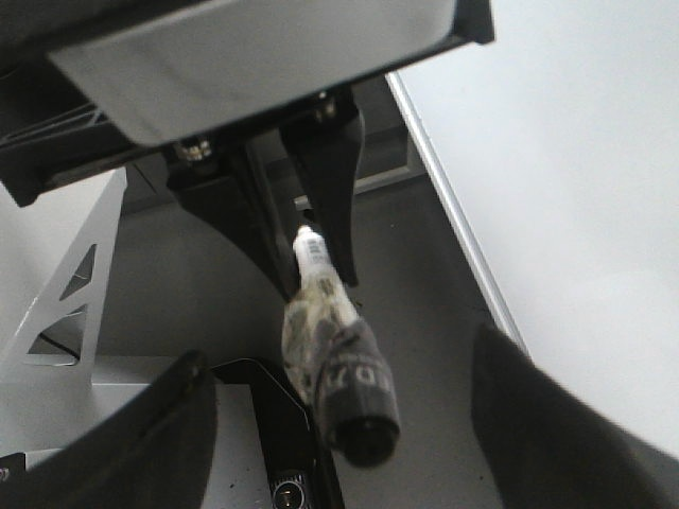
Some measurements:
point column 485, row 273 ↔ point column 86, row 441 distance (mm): 399
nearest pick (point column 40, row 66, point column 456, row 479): point column 40, row 66
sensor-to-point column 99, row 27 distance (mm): 65
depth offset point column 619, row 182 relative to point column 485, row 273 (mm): -118
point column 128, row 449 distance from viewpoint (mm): 75
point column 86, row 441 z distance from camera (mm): 78
